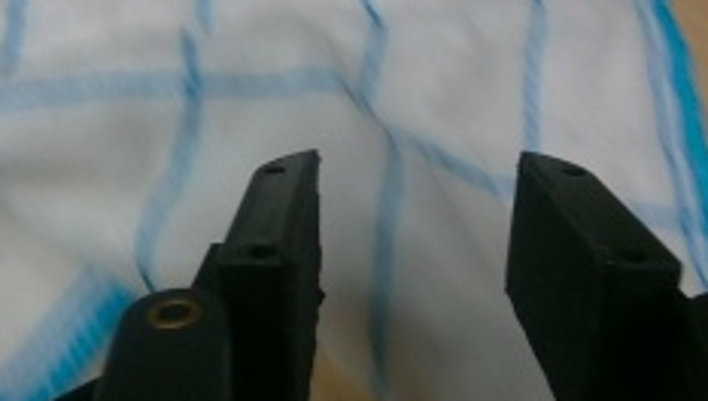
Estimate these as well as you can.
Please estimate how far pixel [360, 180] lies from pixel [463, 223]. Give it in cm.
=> 2.7 cm.
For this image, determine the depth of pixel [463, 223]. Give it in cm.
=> 15.7 cm.
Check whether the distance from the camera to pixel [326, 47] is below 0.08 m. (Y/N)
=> N.
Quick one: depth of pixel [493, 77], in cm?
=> 18.0 cm.
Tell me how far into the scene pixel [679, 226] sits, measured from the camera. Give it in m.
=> 0.165 m.
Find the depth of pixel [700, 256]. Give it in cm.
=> 16.1 cm.
